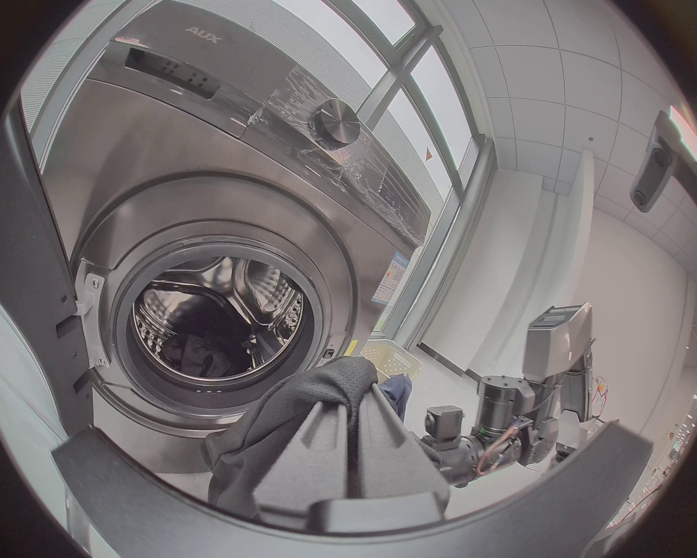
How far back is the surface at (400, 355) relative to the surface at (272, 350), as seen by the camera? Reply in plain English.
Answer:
443 mm behind.
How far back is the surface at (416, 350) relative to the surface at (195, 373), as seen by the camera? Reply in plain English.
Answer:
1913 mm behind.
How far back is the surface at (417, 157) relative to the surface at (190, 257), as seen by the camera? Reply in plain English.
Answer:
1206 mm behind.
